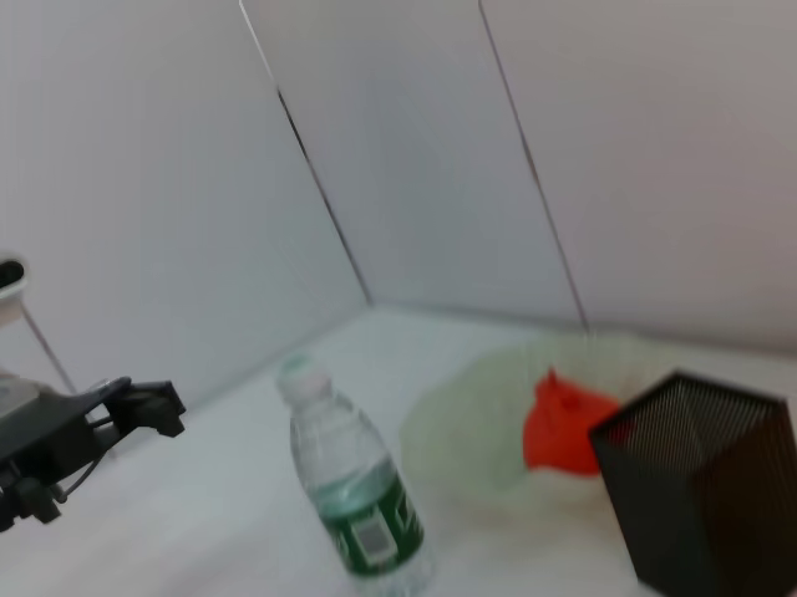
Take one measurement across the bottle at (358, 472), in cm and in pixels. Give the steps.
Real size ~ 5.9 cm
Opposite edges: (309, 499), (391, 456)
Apparent size = sqrt((391 - 309)**2 + (499 - 456)**2) = 93 px
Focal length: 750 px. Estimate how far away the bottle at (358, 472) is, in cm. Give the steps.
Depth = focal length * real size / apparent size = 750 * 5.9 / 93 = 47.6 cm
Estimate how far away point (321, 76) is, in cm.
91.7
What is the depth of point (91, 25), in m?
0.876
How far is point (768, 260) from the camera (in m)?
0.593
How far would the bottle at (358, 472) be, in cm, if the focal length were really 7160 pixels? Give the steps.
Depth = focal length * real size / apparent size = 7160 * 5.9 / 93 = 454.2 cm
